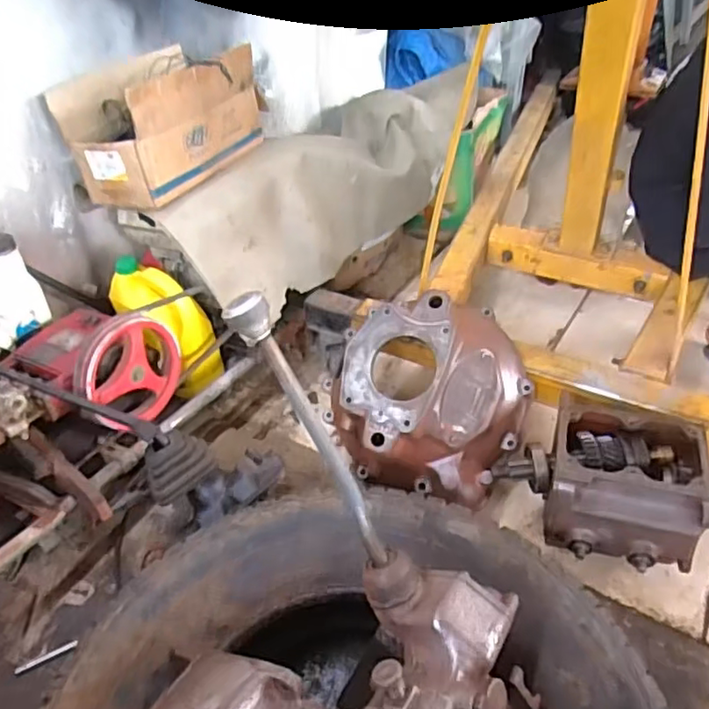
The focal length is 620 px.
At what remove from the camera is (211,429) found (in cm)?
119.8

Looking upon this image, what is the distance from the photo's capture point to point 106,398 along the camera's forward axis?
99.0cm

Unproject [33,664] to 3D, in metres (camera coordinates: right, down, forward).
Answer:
(-0.462, 0.447, 0.897)

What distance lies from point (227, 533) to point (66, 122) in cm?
74.4

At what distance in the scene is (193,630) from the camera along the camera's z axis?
756 mm

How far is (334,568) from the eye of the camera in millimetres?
800

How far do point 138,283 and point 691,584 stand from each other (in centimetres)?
105.7

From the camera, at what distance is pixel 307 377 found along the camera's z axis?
4.390 feet

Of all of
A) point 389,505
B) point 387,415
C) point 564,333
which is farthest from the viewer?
point 564,333

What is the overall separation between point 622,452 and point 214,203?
810 millimetres

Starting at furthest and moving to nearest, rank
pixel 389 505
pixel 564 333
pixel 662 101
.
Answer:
pixel 564 333, pixel 662 101, pixel 389 505

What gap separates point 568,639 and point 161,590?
0.49 metres

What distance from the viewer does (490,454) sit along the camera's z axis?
3.394ft

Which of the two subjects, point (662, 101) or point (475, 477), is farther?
point (662, 101)

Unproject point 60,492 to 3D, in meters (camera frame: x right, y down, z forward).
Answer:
(-0.448, 0.211, 0.950)

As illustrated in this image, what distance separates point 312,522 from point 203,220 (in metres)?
0.59

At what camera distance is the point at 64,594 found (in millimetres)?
967

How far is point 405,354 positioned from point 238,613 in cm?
58.4

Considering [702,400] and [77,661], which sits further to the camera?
[702,400]

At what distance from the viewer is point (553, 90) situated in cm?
202.1

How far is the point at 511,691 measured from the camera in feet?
2.10

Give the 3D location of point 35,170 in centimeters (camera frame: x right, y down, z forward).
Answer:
(-56.3, -32.5, 110.0)

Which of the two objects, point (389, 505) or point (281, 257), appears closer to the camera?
point (389, 505)
